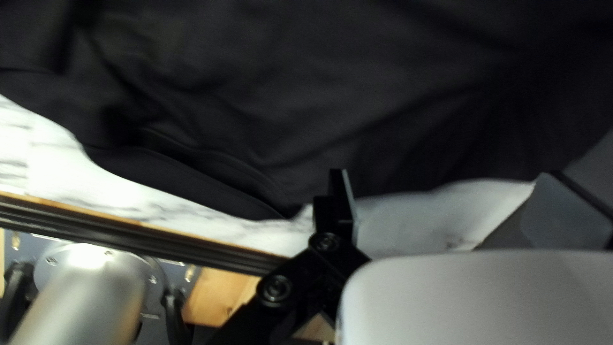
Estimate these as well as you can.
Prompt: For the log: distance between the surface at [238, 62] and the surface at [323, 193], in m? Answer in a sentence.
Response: The 3D distance between the surface at [238, 62] and the surface at [323, 193] comes to 0.129 m.

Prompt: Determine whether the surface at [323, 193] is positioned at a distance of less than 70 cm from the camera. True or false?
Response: True.

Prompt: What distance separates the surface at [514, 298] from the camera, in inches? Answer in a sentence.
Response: Looking through the camera, the surface at [514, 298] is about 2.7 in away.

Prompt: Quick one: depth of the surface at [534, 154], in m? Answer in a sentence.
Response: In camera coordinates, the surface at [534, 154] has a depth of 0.327 m.

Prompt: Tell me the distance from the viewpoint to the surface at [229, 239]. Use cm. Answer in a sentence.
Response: From the lens, the surface at [229, 239] is about 35.2 cm away.

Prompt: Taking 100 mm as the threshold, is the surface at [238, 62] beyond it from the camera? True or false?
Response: True.

